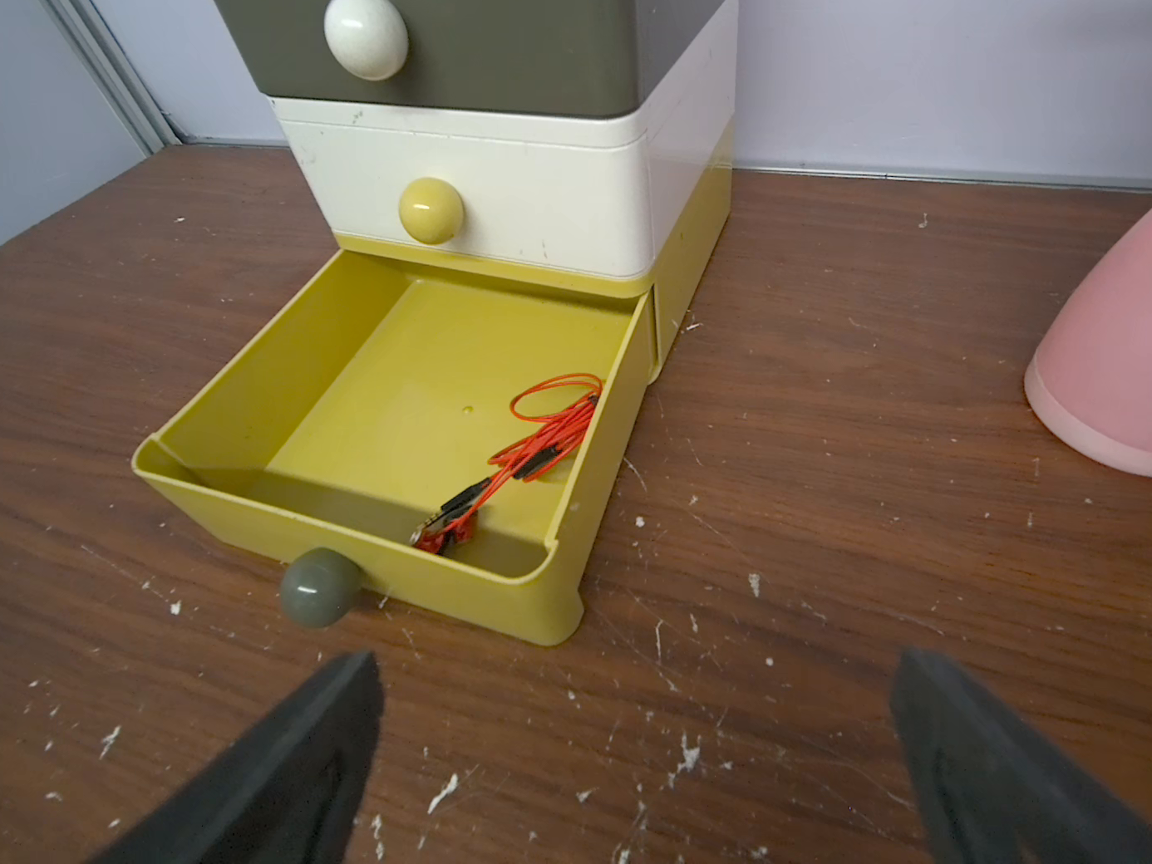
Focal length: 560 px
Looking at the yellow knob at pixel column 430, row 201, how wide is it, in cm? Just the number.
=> 2.9
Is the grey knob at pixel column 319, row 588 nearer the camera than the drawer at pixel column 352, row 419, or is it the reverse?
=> grey knob
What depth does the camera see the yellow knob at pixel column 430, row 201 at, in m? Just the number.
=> 0.259
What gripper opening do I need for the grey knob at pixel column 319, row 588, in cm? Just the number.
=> 2.9
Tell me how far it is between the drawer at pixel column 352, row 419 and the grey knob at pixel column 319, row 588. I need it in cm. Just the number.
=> 12.4
